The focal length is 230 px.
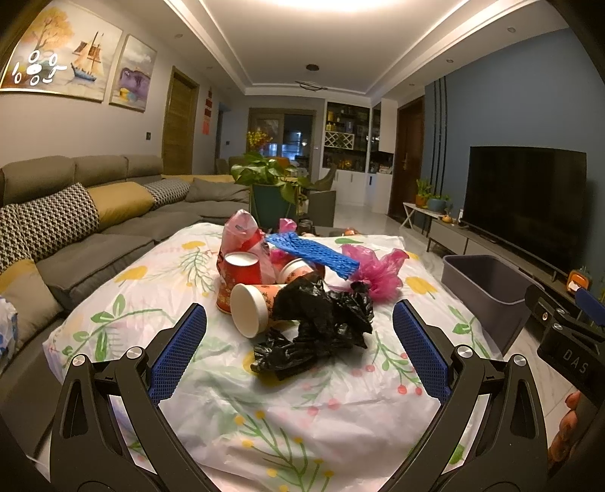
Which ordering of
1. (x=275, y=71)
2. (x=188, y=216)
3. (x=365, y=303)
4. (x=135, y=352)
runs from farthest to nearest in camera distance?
(x=275, y=71)
(x=188, y=216)
(x=365, y=303)
(x=135, y=352)

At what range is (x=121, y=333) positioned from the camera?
0.231m

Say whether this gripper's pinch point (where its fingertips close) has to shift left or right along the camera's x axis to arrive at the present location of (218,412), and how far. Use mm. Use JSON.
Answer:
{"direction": "left", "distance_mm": 88}

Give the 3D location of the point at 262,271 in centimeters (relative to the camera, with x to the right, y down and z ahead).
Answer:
(-6.1, 4.8, 37.0)

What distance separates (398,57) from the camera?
2332mm

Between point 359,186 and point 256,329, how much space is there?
508.5 cm

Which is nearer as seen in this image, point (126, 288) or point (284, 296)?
point (284, 296)

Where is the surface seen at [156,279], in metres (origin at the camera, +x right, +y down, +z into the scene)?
(-0.263, 0.069, 0.359)

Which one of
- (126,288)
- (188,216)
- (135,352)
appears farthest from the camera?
(188,216)

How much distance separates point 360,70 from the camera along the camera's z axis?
306.5cm

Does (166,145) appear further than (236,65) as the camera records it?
No

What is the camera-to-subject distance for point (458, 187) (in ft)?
7.432

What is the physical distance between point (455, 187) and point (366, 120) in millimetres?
3084

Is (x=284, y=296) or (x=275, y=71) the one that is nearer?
(x=284, y=296)

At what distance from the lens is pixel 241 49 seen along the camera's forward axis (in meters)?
2.509

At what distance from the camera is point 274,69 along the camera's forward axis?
3351mm

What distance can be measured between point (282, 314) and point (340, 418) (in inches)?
5.77

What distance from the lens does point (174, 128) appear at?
8.443 feet

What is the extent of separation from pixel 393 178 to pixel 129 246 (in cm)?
457.3

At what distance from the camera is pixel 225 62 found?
273.8 centimetres

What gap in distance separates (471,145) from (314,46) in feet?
8.219

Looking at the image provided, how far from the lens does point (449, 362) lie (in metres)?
0.063

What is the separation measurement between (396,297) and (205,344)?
311mm

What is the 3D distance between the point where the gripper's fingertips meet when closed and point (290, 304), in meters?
0.151

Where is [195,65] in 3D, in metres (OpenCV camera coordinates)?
(-1.625, -2.726, 2.503)

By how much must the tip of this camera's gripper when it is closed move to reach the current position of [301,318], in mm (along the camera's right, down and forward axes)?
(2, 59, 144)

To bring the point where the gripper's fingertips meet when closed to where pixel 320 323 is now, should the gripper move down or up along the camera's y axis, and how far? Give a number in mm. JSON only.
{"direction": "down", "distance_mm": 60}
